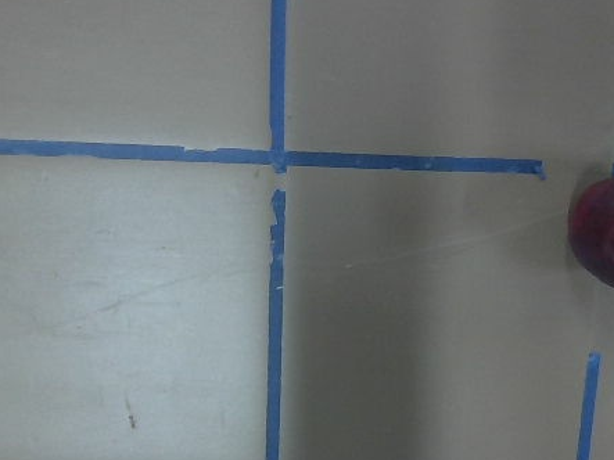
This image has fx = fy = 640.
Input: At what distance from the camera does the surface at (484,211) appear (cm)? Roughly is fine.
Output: 45
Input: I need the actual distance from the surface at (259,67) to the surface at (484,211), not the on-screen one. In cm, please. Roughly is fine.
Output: 18
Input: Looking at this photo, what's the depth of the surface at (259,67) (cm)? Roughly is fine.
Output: 43
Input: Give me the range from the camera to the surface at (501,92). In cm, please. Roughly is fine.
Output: 44
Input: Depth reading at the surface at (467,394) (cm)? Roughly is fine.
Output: 47
